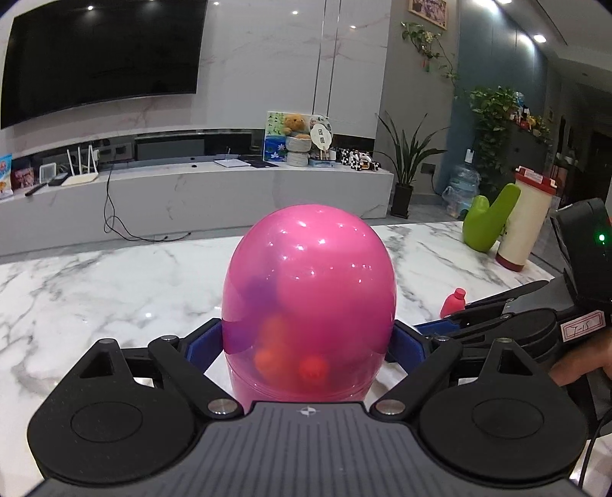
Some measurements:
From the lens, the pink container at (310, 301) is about 9.9 cm away.
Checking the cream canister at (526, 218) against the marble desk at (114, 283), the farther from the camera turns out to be the cream canister.
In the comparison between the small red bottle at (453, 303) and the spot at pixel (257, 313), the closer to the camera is the spot at pixel (257, 313).
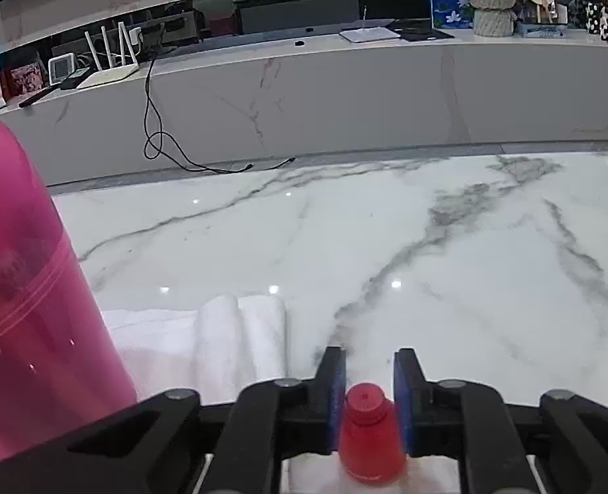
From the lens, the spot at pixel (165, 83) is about 134.8 cm away.
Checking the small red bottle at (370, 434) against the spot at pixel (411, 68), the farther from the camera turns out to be the spot at pixel (411, 68).
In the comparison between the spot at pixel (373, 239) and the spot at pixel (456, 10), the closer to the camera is the spot at pixel (373, 239).
